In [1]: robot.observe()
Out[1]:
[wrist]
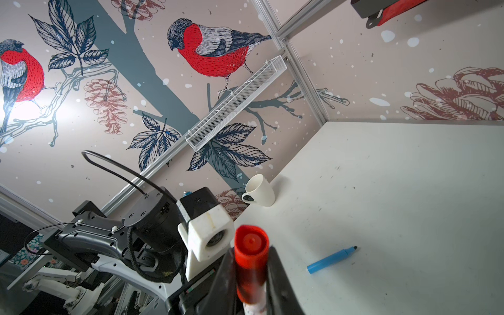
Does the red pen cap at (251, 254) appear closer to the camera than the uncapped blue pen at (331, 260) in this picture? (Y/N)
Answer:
Y
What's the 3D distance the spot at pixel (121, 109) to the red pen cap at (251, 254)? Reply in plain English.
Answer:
That's roughly 0.707 m.
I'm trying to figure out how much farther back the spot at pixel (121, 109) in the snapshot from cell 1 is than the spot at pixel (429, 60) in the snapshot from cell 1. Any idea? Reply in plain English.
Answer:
It's 0.155 m deeper.
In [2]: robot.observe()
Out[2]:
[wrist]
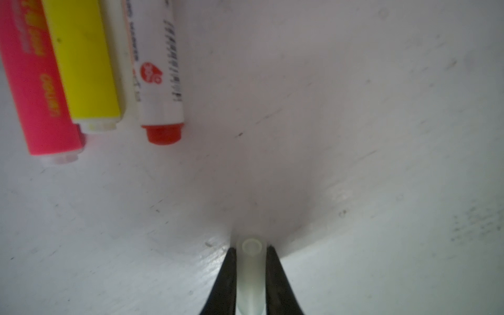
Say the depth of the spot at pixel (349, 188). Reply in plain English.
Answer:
Roughly 0.086 m.
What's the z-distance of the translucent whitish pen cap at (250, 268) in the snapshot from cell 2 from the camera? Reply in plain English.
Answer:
That's 0.094 m.
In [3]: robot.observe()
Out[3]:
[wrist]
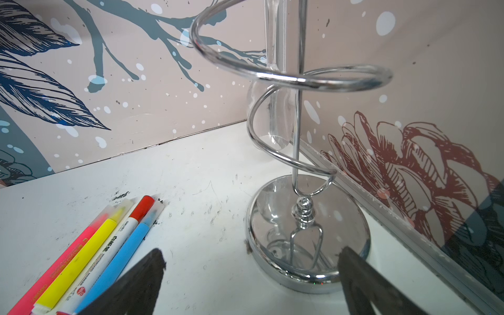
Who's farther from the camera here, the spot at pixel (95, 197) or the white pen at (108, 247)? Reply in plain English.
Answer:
I think the spot at pixel (95, 197).
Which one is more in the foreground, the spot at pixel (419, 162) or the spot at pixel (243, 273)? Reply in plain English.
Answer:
It's the spot at pixel (243, 273).
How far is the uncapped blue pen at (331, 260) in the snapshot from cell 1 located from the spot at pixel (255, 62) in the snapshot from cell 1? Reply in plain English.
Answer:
About 0.689 m, straight-line.
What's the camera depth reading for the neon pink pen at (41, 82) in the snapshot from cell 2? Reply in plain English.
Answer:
Roughly 0.067 m.
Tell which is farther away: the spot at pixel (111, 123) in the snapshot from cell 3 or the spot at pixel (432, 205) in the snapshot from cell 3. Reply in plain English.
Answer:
The spot at pixel (111, 123) in the snapshot from cell 3, by depth.
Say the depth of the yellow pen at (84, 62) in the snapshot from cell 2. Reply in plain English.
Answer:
The camera is 0.064 m from the yellow pen at (84, 62) in the snapshot from cell 2.
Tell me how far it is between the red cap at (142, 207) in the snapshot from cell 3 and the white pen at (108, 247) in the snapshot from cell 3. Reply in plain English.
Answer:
0.058 m or so.
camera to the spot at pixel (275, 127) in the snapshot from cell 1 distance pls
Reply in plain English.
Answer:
0.817 m or so.
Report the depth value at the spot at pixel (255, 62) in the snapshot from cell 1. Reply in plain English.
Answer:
0.732 m from the camera.
